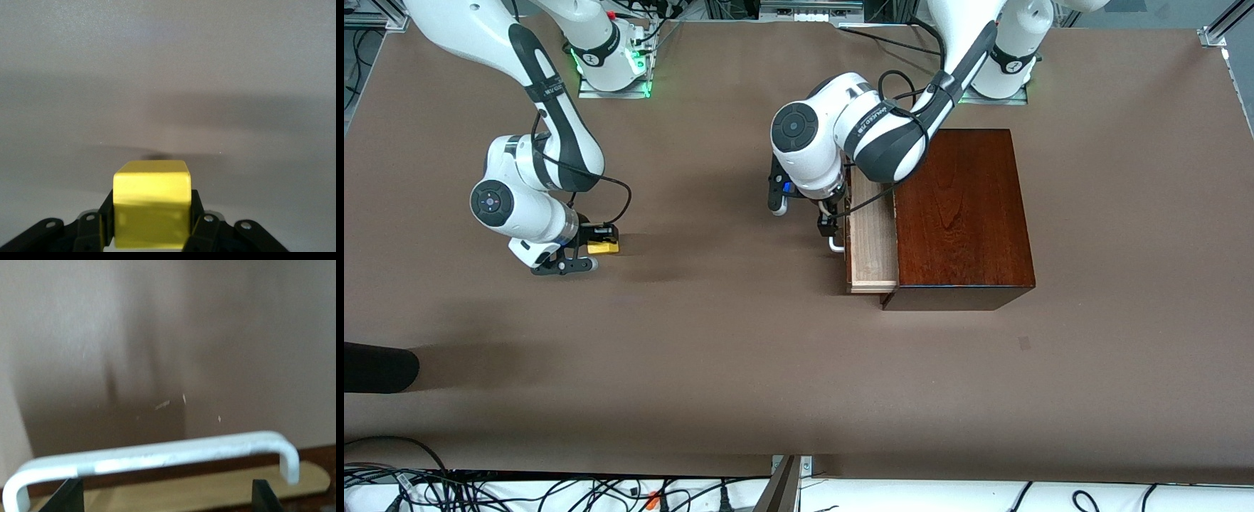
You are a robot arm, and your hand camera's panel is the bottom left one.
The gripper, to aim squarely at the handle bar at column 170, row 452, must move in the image up.
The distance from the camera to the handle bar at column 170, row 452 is sixteen centimetres.
